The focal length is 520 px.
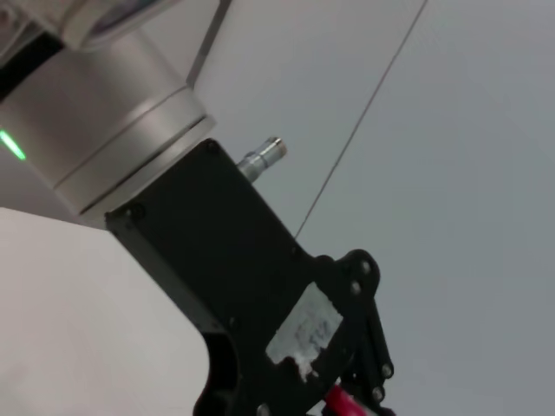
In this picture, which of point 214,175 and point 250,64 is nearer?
point 214,175

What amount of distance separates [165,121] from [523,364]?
0.420 metres

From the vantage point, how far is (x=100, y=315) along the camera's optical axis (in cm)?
57.5

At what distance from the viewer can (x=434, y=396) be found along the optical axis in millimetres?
491

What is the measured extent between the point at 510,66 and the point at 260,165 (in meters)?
0.398

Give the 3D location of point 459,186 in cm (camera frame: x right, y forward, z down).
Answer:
(16.9, 50.9, -2.2)

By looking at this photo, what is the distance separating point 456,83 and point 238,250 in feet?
1.398

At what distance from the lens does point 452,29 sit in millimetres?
539

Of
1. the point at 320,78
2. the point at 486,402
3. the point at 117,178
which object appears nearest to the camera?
the point at 117,178

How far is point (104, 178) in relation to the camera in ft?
0.477

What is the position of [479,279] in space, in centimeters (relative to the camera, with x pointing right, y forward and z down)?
(18.1, 48.7, 6.5)

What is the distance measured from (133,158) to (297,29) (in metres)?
0.528

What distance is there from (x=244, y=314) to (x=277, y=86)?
1.670 ft

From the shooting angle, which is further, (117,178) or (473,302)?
(473,302)

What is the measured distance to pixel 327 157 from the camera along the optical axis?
1.974 ft

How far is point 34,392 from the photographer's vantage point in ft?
1.462

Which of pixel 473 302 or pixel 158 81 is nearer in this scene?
pixel 158 81

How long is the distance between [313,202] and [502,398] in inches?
10.65

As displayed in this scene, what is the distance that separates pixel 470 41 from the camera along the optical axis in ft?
1.728

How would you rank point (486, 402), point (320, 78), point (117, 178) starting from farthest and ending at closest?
1. point (320, 78)
2. point (486, 402)
3. point (117, 178)

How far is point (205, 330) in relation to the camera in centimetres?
17.5

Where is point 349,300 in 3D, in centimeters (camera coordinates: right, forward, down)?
(2.4, 19.3, 3.4)

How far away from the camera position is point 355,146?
1.901 ft
